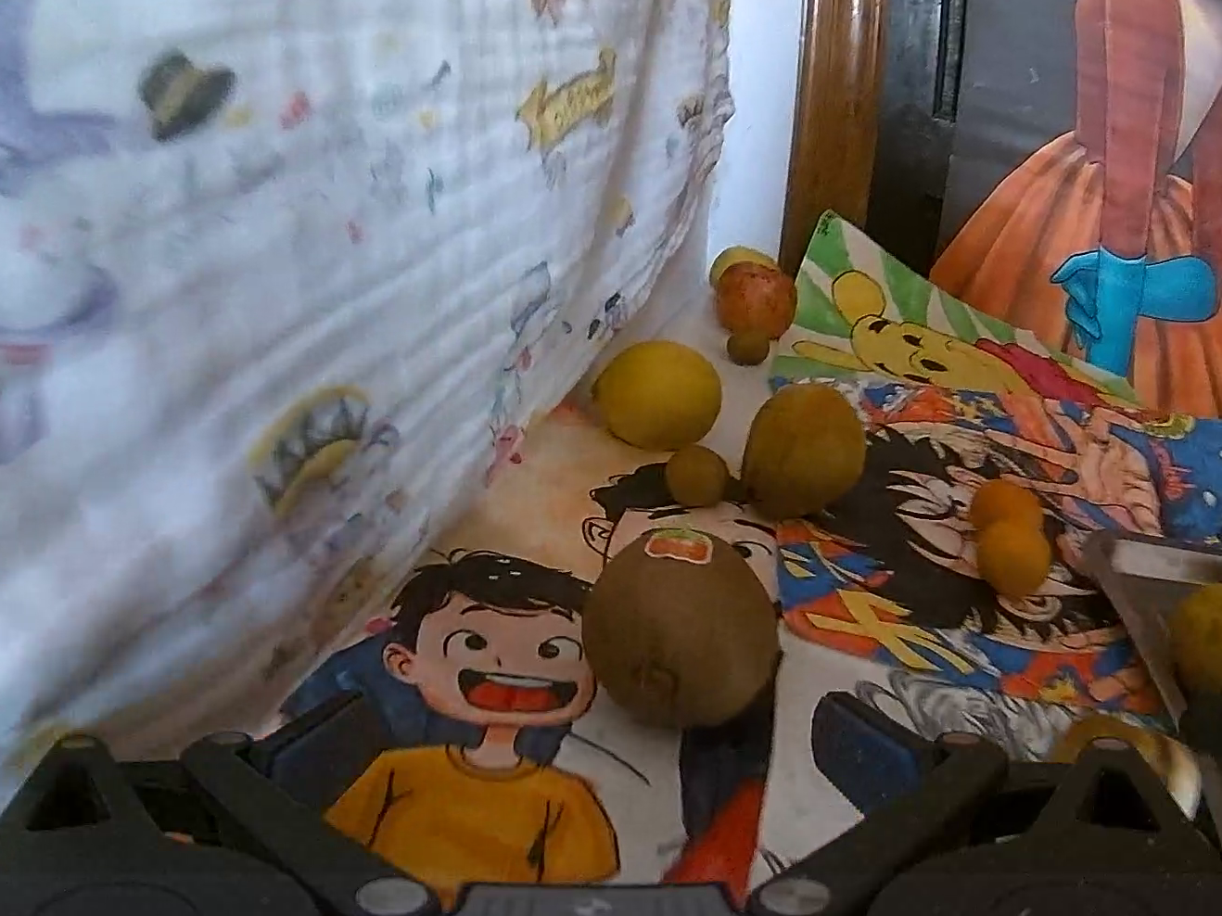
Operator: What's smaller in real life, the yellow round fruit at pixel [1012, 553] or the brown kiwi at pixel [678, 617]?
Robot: the yellow round fruit
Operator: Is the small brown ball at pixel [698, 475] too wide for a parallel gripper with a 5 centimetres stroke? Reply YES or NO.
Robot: NO
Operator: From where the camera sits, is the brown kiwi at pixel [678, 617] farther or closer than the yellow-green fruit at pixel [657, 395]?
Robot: closer
